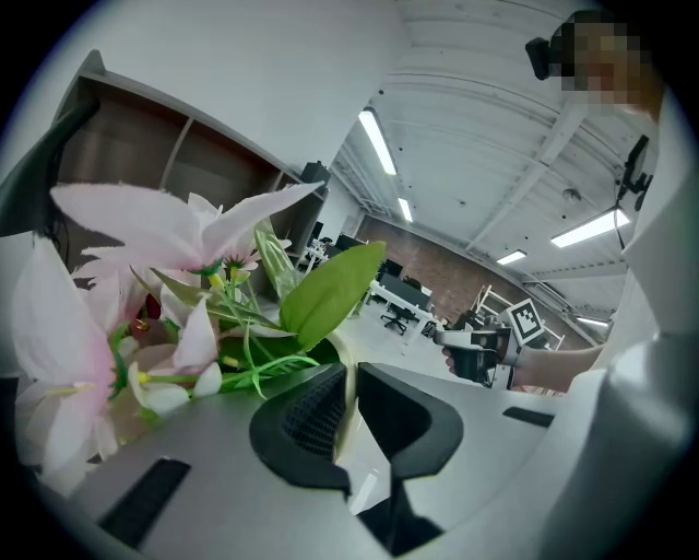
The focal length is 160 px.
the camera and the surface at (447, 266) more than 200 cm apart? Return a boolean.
true
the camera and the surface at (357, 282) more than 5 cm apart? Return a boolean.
true
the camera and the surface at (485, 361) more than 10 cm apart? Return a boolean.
true
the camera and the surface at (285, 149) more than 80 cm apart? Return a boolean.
false
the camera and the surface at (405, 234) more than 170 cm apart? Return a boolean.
true
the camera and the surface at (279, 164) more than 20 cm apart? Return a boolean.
true
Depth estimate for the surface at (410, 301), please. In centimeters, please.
Its depth is about 205.9 cm.
